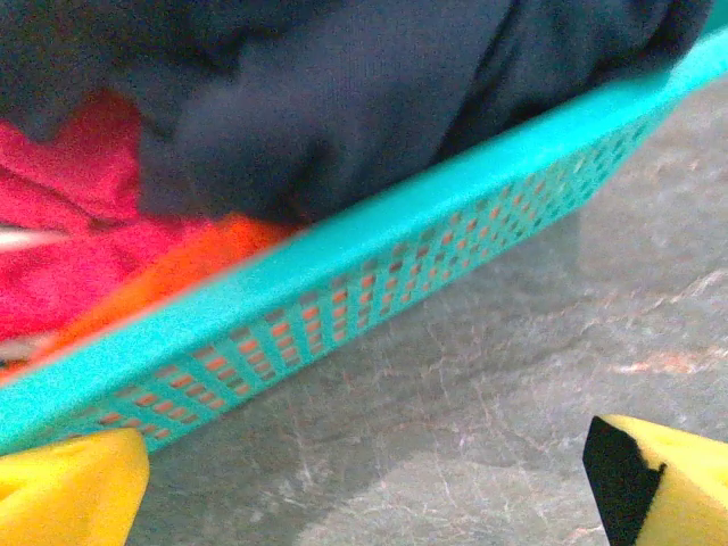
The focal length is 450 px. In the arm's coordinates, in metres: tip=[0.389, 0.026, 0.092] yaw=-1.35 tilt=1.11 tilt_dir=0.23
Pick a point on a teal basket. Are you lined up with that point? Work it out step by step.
Teal basket: pixel (203, 369)
Spot straight below the gripper: (375, 511)
Error right in the picture ≈ -0.046 m
Error up in the picture ≈ 0.027 m
Picture right, in the arm's axes = (cos(yaw), sin(yaw)) = (cos(-1.35), sin(-1.35)) = (0.219, -0.976)
Picture up, in the arm's axes = (-sin(yaw), cos(yaw)) = (0.976, 0.219)
Move = error right × picture right + error up × picture up = -0.046 × (0.219, -0.976) + 0.027 × (0.976, 0.219) = (0.016, 0.051) m
Goal = tip + move = (0.389, 0.026) + (0.016, 0.051) = (0.405, 0.077) m
Length of the move = √(0.016² + 0.051²) = 0.053 m
Lined up (within 0.02 m)? 0.053 ≥ 0.02, so no
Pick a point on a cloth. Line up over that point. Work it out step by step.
Cloth: pixel (287, 110)
Spot straight below the gripper: (375, 511)
Error right in the picture ≈ -0.012 m
Error up in the picture ≈ 0.048 m
Picture right, in the arm's axes = (cos(yaw), sin(yaw)) = (cos(-1.35), sin(-1.35)) = (0.219, -0.976)
Picture up, in the arm's axes = (-sin(yaw), cos(yaw)) = (0.976, 0.219)
Move = error right × picture right + error up × picture up = -0.012 × (0.219, -0.976) + 0.048 × (0.976, 0.219) = (0.044, 0.022) m
Goal = tip + move = (0.389, 0.026) + (0.044, 0.022) = (0.433, 0.048) m
Length of the move = √(0.044² + 0.022²) = 0.049 m
Lined up already (within 0.02 m)? 0.049 ≥ 0.02, so no
